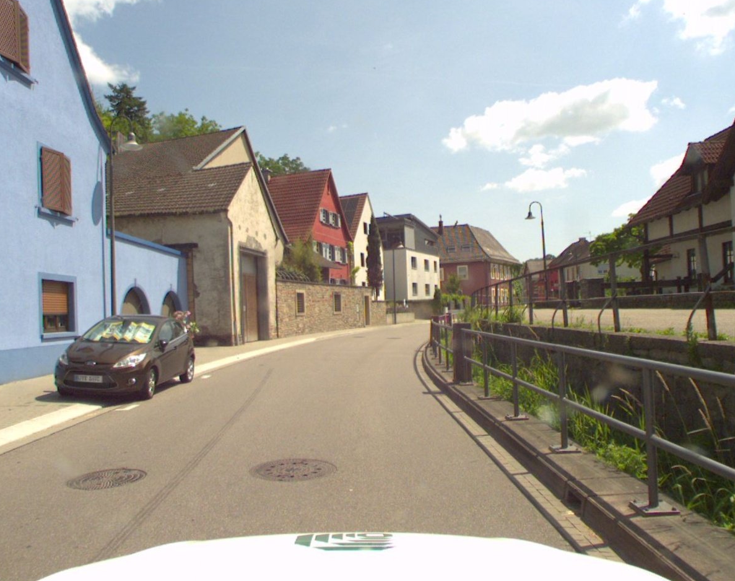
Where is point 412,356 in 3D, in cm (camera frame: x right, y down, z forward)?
(138, 207, 1918)

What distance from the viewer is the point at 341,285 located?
39051 mm

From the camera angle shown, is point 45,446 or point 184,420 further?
point 184,420

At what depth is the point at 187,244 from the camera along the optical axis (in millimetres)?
24450

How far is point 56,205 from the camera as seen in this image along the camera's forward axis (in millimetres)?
13920

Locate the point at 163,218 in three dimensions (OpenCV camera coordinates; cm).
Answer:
(-851, -295, 2457)

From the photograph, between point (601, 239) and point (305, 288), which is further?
point (601, 239)

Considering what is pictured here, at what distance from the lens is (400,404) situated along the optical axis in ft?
31.4

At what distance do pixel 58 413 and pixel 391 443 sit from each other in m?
5.39

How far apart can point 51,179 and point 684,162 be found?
2366cm

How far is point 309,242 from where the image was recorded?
1609 inches

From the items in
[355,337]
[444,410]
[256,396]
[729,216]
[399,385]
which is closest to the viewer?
[444,410]

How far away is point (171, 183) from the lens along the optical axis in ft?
89.3

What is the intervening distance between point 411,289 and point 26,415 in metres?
57.7

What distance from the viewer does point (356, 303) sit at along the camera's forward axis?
41.4m

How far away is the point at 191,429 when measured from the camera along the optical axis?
25.2ft

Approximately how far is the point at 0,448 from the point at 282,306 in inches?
926

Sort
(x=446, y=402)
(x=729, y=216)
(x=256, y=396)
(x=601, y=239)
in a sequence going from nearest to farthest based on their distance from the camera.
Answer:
1. (x=446, y=402)
2. (x=256, y=396)
3. (x=729, y=216)
4. (x=601, y=239)

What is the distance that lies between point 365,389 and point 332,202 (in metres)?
35.2

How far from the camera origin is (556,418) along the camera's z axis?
22.8ft

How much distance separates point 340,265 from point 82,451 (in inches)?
1558

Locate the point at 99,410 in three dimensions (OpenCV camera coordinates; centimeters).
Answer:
(-437, 193, 948)
